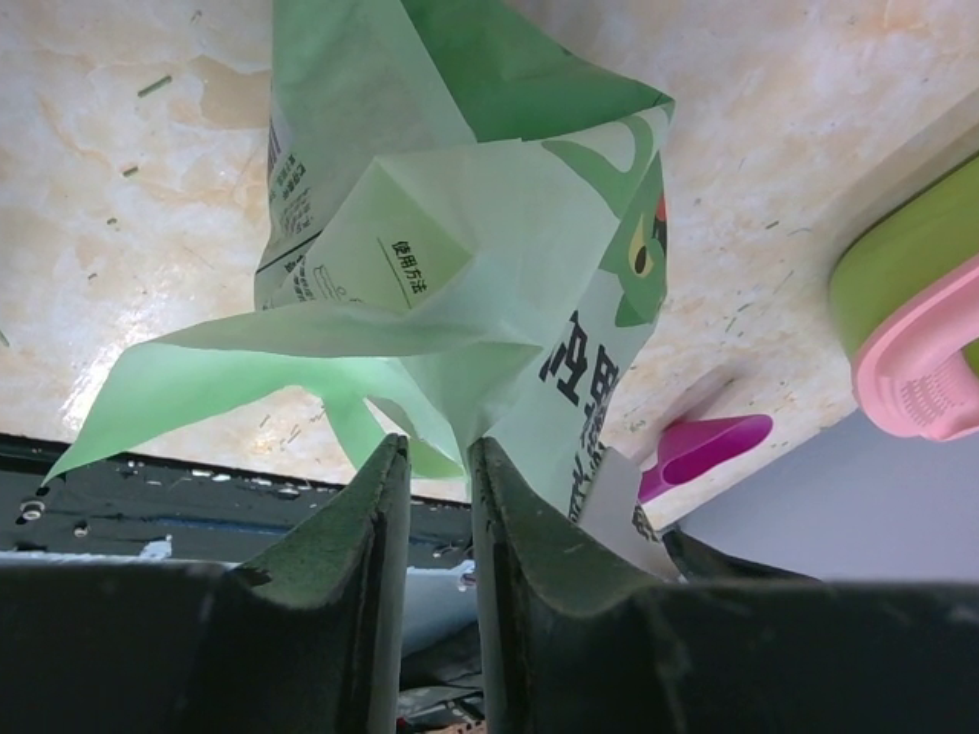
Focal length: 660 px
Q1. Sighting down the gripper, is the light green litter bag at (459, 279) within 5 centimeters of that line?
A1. Yes.

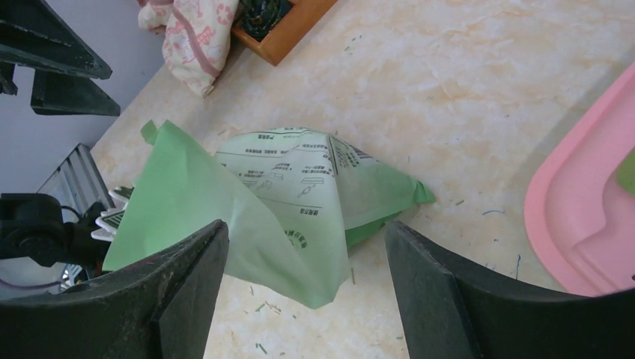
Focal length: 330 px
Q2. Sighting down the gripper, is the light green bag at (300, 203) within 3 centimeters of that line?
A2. No.

